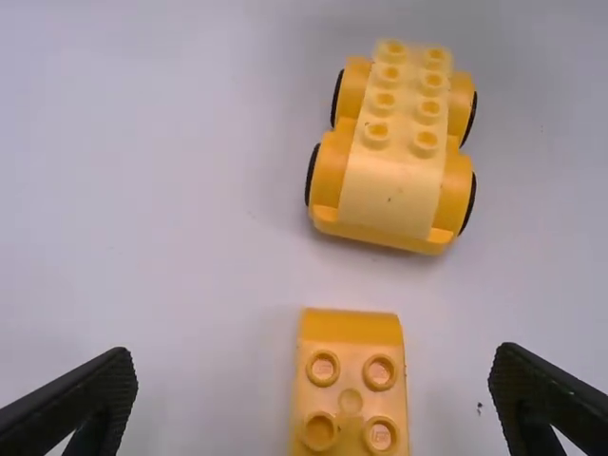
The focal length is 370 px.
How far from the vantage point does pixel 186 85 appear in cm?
20.2

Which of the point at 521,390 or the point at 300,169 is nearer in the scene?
the point at 521,390

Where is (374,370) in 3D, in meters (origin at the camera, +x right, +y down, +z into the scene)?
(0.018, 0.039, 0.106)

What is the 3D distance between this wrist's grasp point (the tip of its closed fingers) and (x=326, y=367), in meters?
0.012

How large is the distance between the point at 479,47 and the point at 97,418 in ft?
0.833

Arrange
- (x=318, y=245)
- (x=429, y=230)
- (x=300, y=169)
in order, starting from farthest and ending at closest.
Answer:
1. (x=300, y=169)
2. (x=318, y=245)
3. (x=429, y=230)

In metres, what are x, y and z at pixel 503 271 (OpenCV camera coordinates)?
(0.075, 0.016, 0.145)

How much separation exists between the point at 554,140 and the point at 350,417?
16.7cm

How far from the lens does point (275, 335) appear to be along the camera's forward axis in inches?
5.18

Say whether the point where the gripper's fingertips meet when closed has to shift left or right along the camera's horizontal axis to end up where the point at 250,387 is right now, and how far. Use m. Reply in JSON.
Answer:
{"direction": "left", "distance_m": 0.021}

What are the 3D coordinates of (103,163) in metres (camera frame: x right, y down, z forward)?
(-0.098, -0.032, 0.172)

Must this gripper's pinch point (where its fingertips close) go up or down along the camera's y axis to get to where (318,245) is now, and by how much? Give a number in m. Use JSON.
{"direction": "up", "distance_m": 0.029}

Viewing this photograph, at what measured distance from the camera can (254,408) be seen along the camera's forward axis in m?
0.119

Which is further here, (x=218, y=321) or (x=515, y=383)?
(x=218, y=321)

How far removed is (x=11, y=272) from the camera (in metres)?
0.143

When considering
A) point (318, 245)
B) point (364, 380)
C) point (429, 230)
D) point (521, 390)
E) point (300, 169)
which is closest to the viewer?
point (521, 390)

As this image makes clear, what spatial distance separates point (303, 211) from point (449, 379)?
0.277 feet

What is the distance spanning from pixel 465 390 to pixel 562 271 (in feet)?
0.212

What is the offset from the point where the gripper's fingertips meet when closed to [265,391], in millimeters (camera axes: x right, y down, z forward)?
(-16, 18, 27)

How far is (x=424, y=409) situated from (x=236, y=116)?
155mm

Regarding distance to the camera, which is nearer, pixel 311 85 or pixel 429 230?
pixel 429 230

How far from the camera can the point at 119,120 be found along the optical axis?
0.187m

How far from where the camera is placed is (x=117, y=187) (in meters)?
0.165

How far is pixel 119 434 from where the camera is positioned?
0.087 meters

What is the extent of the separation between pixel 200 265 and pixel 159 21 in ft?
0.590

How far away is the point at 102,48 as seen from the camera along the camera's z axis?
0.718ft

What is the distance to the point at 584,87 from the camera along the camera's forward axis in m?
0.202
